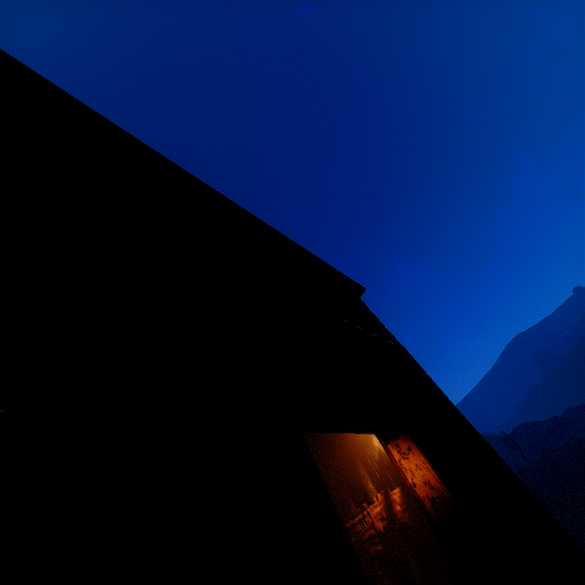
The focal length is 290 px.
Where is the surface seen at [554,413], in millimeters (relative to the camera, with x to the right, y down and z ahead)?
(54950, 25413, 61375)

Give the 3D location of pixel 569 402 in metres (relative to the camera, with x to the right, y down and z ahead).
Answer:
(55.89, 22.26, 59.12)

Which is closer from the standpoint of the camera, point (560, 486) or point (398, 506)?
point (398, 506)

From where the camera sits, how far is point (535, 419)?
65625mm

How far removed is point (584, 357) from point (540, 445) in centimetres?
3769

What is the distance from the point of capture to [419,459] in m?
2.66

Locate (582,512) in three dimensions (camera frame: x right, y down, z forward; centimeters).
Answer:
(1707, 1293, 1720)

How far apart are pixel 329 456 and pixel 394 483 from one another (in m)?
1.55

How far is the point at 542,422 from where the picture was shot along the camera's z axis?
3691 cm

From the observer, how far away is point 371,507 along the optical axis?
5688 millimetres

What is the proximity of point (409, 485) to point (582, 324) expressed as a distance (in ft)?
342

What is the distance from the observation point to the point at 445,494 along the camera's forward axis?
2.45 meters

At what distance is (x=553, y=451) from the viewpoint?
990 inches

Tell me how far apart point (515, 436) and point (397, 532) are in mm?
46651

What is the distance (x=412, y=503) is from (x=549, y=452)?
1178 inches

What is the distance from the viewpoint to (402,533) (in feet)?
17.1

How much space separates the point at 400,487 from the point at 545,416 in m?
81.6

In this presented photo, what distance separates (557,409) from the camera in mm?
61156

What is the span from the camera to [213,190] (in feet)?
15.6
